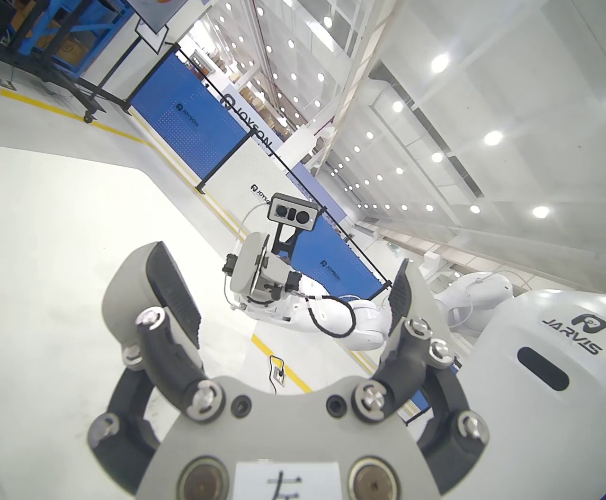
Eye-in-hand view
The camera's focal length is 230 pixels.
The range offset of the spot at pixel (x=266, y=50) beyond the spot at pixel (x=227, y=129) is 2.73m.
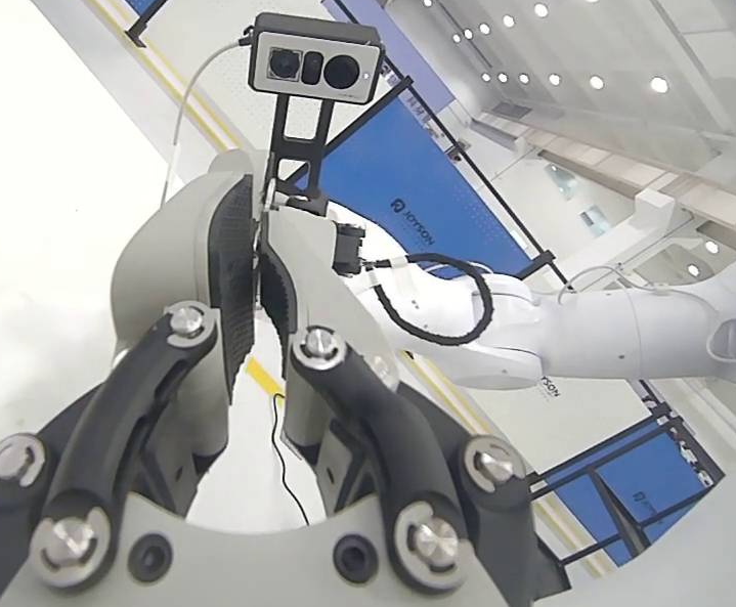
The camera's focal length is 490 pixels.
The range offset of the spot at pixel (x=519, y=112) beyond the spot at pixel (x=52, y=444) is 6.79m.
